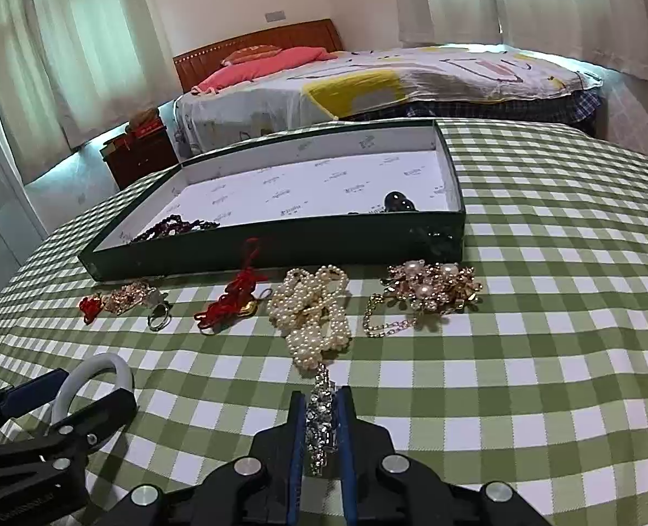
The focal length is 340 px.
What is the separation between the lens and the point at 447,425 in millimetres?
114

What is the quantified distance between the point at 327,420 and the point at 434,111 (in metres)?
0.759

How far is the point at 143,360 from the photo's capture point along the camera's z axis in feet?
0.592

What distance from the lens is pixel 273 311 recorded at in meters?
0.177

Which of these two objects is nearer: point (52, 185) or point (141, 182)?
point (141, 182)

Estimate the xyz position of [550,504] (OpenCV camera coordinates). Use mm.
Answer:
(83, 81, 75)

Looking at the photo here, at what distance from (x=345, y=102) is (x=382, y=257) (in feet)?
1.673

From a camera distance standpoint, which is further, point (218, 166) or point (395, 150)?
point (218, 166)

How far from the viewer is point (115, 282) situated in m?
0.272

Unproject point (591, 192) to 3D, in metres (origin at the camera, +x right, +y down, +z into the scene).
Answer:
(0.247, -0.078, 0.236)

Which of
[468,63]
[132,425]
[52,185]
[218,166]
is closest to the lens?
[132,425]

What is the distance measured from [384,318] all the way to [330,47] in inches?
119.83

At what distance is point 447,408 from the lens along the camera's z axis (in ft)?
0.395

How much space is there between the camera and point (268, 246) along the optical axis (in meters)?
0.213

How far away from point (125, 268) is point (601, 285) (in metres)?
0.355

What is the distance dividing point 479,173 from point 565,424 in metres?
0.246

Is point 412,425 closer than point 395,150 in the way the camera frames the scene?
Yes

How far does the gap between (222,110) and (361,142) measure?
0.898m

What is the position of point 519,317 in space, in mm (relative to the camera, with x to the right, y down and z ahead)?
(99, 24, 149)

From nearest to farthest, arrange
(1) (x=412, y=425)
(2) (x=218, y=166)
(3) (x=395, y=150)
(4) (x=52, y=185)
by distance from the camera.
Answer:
(1) (x=412, y=425) → (3) (x=395, y=150) → (2) (x=218, y=166) → (4) (x=52, y=185)

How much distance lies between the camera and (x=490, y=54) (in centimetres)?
115.2

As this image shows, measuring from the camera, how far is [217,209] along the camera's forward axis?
33.4cm

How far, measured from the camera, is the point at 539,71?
0.928m
